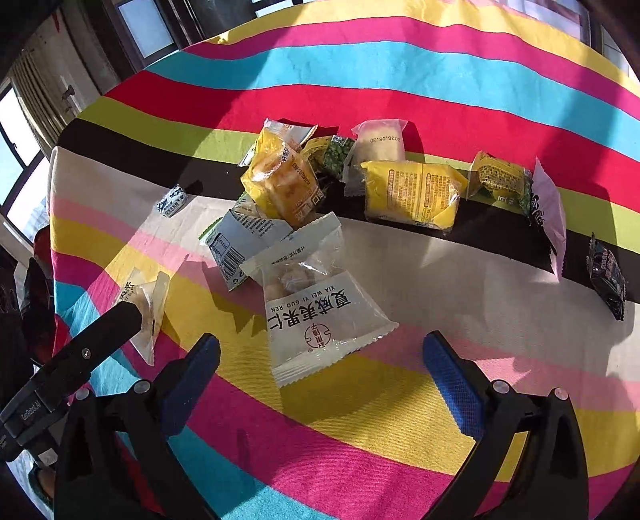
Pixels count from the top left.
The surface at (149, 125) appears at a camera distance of 22.3 cm.
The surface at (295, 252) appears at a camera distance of 13.9 cm.
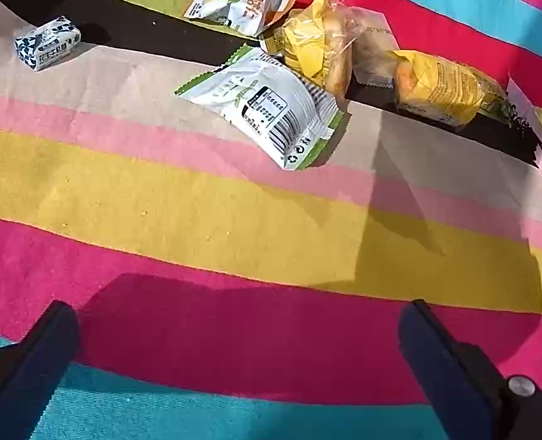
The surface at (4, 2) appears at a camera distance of 16.6 cm.
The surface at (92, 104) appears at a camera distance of 17.1 cm.
